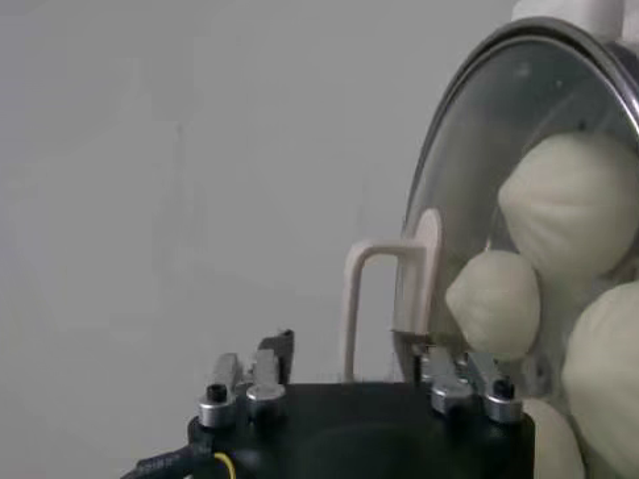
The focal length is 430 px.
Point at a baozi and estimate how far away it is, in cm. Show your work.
Pixel: (573, 188)
Endpoints: (571, 133), (571, 277)
Apparent span = 277 - 133 = 144 px
Actual span: about 7.4 cm
Depth = focal length * actual span / apparent span = 430 * 7.4 / 144 = 22.1 cm
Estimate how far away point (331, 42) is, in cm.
50.5
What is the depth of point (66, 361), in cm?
52.4
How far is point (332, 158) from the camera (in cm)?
51.5
